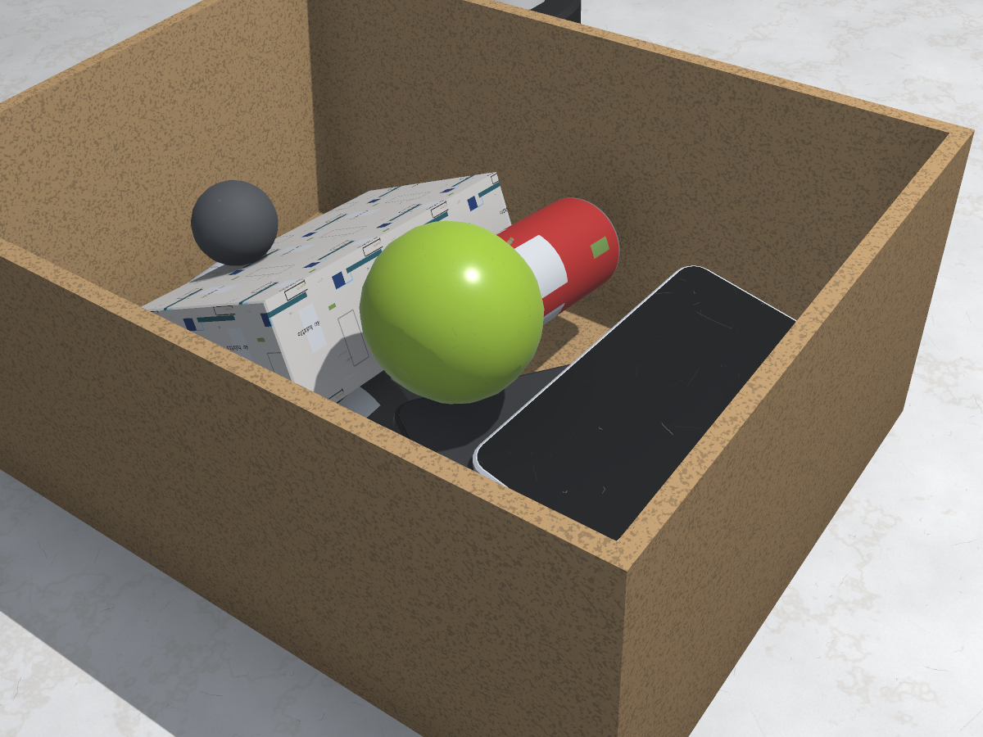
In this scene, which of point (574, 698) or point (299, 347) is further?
point (299, 347)

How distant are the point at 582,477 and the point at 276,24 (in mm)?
360

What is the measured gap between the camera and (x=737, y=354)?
54.6 cm

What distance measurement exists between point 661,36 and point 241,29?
420mm

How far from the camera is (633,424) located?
1.717 ft

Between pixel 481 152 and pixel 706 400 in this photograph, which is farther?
pixel 481 152

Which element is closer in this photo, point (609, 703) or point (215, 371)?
point (609, 703)

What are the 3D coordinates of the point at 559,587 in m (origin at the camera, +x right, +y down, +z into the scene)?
(0.021, 0.069, 0.380)

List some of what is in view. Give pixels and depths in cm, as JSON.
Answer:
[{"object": "phone", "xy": [635, 401], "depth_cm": 53.1}]

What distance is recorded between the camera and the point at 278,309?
0.532 m

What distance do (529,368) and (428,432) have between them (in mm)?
159

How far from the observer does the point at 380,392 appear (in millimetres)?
598

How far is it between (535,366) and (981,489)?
0.790ft

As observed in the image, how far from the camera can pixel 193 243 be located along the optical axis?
0.719 m

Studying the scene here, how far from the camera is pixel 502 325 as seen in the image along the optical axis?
488 millimetres

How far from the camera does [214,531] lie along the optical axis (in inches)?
20.31

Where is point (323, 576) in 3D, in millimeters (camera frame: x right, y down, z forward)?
(-67, 82, 478)

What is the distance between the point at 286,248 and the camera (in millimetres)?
622
